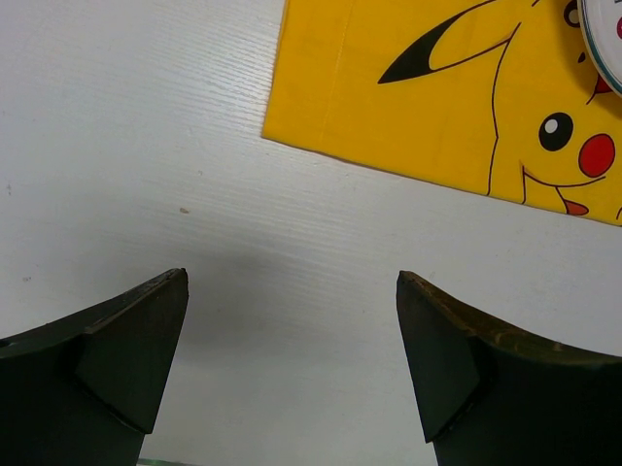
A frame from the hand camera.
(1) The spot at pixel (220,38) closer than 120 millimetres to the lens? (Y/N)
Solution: N
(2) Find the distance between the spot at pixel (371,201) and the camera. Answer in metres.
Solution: Depth: 0.290 metres.
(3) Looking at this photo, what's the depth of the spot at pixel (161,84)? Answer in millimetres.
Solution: About 254 millimetres.
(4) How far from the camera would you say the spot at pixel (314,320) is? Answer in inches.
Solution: I'd estimate 12.0 inches.
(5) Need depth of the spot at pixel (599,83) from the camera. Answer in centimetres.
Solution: That's 29.3 centimetres.
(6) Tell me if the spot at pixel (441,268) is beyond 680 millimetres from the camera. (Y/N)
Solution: N
